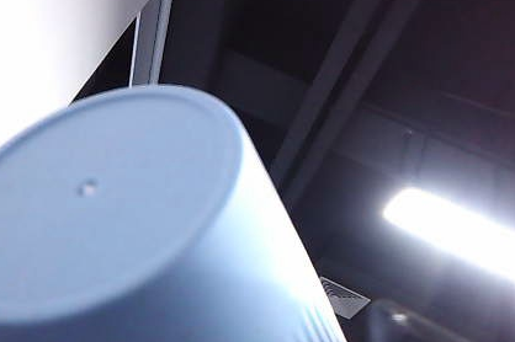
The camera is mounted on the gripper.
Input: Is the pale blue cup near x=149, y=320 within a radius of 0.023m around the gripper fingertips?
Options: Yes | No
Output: No
